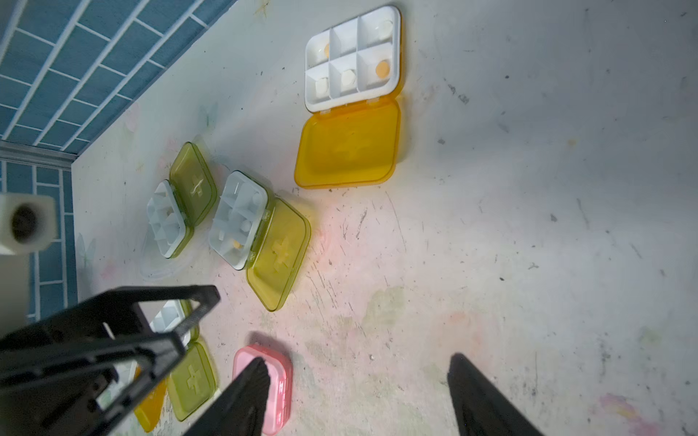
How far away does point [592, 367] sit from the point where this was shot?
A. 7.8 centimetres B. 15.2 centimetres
B
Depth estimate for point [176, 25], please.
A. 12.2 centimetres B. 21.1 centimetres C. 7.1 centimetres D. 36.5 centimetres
D
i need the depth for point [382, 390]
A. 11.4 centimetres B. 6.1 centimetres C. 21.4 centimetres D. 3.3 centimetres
C
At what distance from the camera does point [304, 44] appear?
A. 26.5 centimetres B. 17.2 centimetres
A
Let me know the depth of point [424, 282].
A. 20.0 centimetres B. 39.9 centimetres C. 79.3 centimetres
A
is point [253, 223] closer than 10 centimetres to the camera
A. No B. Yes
A
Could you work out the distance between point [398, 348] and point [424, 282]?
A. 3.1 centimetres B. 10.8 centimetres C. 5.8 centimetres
C
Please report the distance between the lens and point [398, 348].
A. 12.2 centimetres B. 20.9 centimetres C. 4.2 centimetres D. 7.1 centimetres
B
